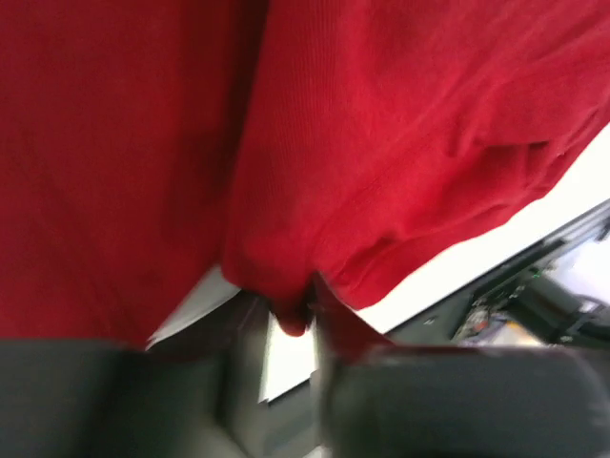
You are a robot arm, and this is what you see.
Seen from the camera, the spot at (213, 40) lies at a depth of 8.3 cm.
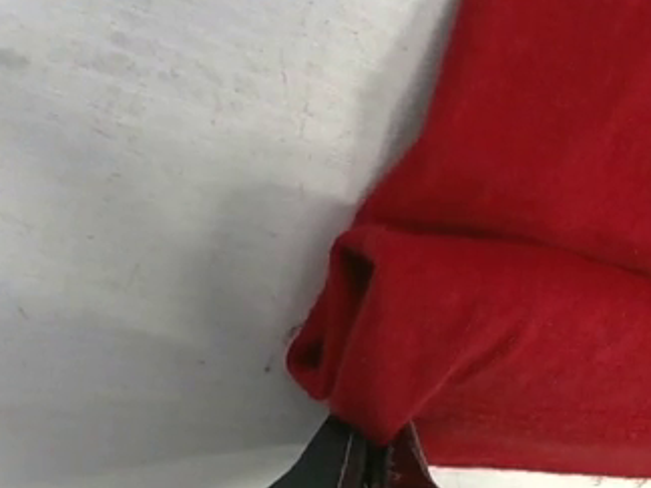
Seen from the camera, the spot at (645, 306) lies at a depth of 15.3 cm.
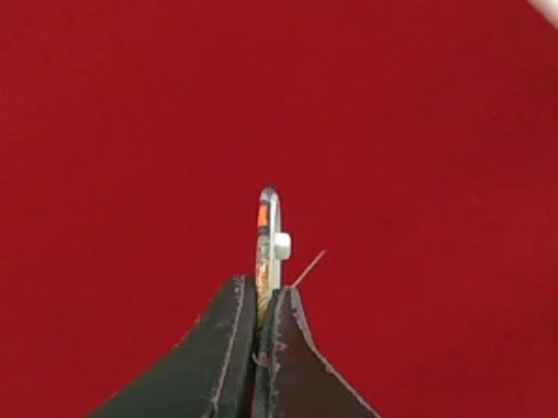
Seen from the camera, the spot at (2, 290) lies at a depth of 43.4 cm.
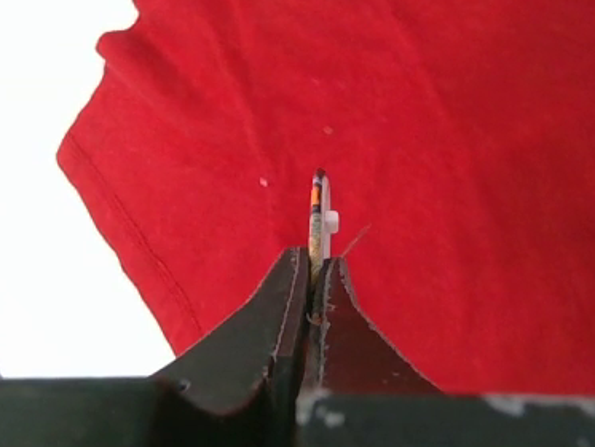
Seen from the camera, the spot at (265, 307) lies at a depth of 10.7 cm.
